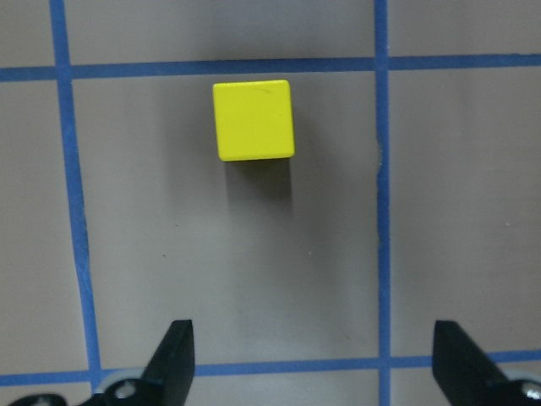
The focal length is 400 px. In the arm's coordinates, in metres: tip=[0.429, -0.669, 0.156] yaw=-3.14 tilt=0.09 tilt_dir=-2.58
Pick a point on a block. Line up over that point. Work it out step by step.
Block: pixel (252, 110)
Going straight down, the gripper lands at: (280, 219)
Offset right in the picture ≈ -0.020 m
Offset up in the picture ≈ 0.082 m
Picture right, in the arm's axes = (cos(yaw), sin(yaw)) = (cos(-3.14), sin(-3.14)) = (-1.000, -0.002)
Picture up, in the arm's axes = (-sin(yaw), cos(yaw)) = (0.002, -1.000)
Move = offset right × picture right + offset up × picture up = -0.020 × (-1.000, -0.002) + 0.082 × (0.002, -1.000) = (0.020, -0.082) m
Goal = tip + move = (0.429, -0.669) + (0.020, -0.082) = (0.449, -0.751) m
Length of the move = √(0.020² + (-0.082)²) = 0.084 m
Lined up already (within 0.02 m)? 0.084 ≥ 0.02, so no
